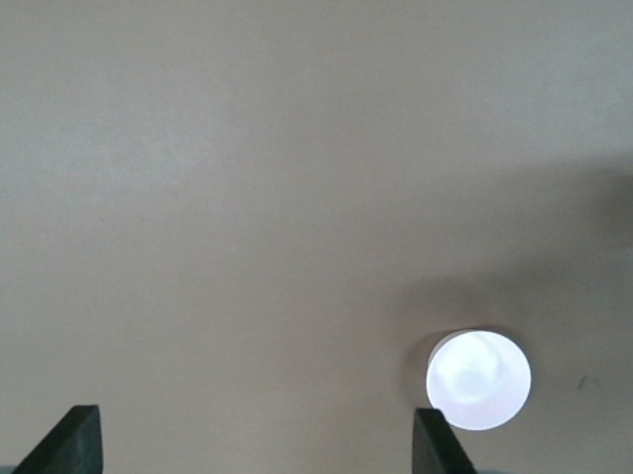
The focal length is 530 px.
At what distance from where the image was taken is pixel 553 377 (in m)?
0.66

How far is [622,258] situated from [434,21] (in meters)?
0.36

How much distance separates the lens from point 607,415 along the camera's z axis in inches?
26.29

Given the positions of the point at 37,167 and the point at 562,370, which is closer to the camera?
the point at 37,167

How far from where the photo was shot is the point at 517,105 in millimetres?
618

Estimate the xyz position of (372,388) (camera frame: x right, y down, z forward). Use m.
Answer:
(0.069, 0.188, 0.660)

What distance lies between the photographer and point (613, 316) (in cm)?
65.2

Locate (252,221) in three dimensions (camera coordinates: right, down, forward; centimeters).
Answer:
(-7.7, -1.8, 63.1)

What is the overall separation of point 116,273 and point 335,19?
39.6 centimetres

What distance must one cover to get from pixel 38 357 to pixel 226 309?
24.8cm

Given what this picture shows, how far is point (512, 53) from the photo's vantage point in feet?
2.00

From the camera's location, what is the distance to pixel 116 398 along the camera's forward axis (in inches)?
25.86

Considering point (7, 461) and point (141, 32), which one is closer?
point (141, 32)

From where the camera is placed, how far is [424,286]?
0.64 metres

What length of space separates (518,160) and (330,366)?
0.33 m

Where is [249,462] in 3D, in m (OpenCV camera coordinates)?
(-0.086, 0.288, 0.670)

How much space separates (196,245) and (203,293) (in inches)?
2.34

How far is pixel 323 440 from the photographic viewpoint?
2.189 feet

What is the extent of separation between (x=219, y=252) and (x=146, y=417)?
0.770 ft

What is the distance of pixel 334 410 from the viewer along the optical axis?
0.66 m
